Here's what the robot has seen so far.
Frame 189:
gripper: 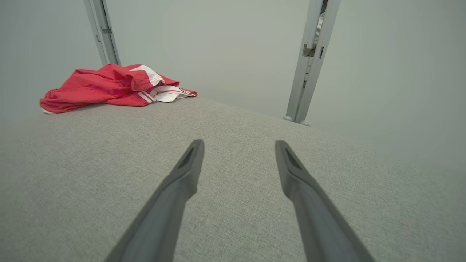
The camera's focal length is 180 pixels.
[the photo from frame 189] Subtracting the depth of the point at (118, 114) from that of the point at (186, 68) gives 44 cm.
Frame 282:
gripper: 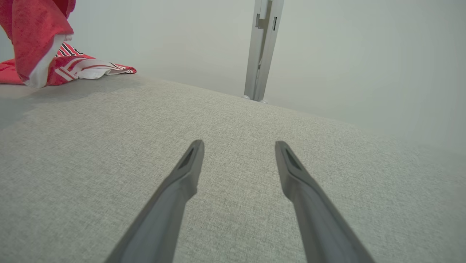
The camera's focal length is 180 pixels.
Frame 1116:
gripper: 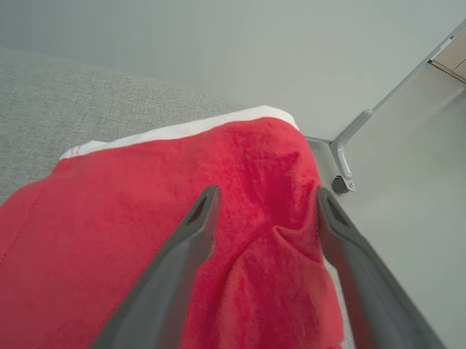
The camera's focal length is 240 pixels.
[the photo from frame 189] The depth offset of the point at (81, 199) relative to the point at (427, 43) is -22 cm.
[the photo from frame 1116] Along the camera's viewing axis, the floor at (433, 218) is 100 cm out.
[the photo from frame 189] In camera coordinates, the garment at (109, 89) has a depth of 43 cm.
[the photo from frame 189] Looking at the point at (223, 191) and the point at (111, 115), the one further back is the point at (111, 115).
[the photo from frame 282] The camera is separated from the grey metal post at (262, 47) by 58 cm.
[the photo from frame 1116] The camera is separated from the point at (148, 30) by 46 cm.
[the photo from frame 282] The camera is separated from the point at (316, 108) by 62 cm.
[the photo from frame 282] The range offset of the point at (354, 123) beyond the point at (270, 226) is 45 cm.
